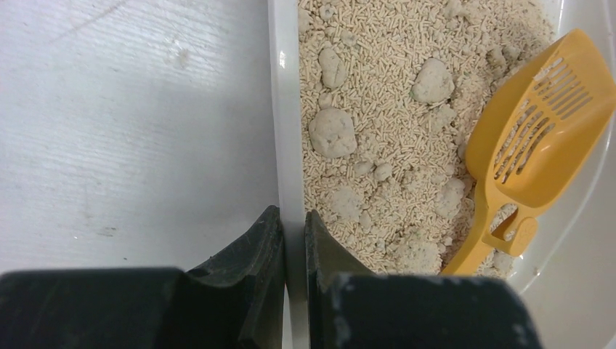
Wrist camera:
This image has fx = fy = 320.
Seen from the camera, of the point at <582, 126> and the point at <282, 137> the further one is the point at <582, 126>.
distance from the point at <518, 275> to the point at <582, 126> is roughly 0.14 m
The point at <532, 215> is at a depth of 0.22 m.
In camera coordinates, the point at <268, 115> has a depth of 0.18 m.
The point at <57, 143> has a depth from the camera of 0.15 m.
